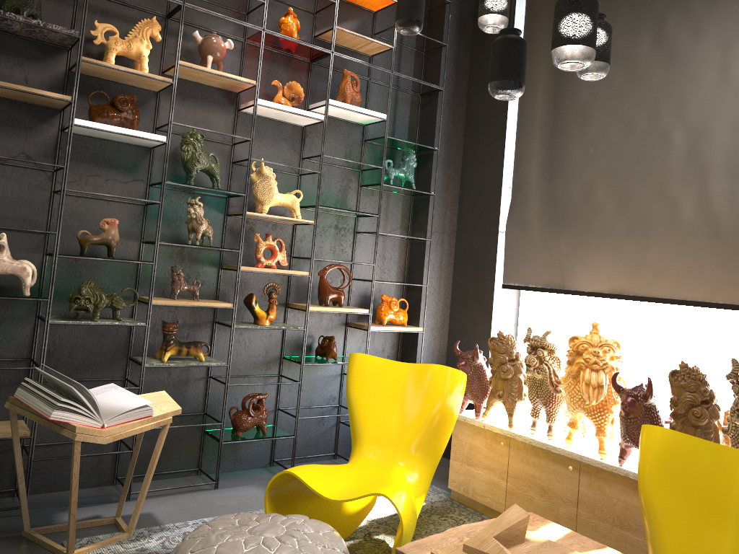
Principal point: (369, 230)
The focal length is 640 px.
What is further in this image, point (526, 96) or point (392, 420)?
point (526, 96)

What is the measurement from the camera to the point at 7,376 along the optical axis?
3.31 metres

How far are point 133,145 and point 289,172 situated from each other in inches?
40.4

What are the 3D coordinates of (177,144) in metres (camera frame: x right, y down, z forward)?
(-1.15, -0.52, 3.84)

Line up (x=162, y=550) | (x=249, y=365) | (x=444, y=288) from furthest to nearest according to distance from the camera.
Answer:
(x=444, y=288)
(x=249, y=365)
(x=162, y=550)

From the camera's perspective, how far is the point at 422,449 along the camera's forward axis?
3.16 metres

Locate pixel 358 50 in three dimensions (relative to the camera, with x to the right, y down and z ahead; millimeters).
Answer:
(-81, -1300, 4609)

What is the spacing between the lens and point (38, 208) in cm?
340

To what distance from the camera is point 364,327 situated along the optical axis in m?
4.41

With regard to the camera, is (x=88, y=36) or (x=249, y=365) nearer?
(x=88, y=36)

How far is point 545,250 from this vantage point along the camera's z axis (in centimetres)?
424

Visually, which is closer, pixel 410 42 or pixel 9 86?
pixel 9 86

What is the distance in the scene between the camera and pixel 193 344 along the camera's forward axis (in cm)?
370

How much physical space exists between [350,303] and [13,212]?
2.21 m

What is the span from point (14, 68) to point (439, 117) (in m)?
2.82

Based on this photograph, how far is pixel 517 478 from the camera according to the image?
3.47m

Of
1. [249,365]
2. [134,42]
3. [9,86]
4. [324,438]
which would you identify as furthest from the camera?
[324,438]

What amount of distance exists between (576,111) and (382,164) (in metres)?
1.42

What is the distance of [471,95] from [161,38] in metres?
2.39

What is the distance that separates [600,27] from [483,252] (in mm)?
2558

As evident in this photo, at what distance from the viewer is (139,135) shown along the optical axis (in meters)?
3.45

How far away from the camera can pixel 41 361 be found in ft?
10.4

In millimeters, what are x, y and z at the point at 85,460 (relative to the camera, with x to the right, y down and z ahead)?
(-1571, 1272, 3532)
